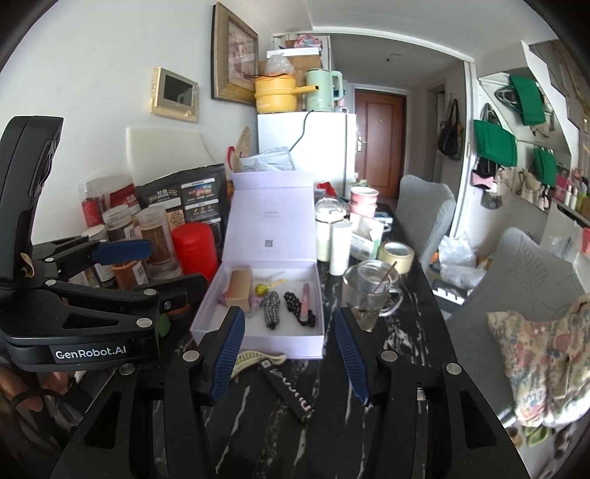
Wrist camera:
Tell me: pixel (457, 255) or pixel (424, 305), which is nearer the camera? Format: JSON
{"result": "pixel (424, 305)"}

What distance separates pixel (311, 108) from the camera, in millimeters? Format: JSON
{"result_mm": 1000}

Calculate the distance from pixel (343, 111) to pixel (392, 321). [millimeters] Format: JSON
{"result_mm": 1066}

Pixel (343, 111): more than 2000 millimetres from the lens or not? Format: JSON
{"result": false}

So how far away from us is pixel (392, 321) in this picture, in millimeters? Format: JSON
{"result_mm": 421}

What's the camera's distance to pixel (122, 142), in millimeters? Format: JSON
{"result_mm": 409}

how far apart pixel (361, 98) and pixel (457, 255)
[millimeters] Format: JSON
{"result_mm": 3005}

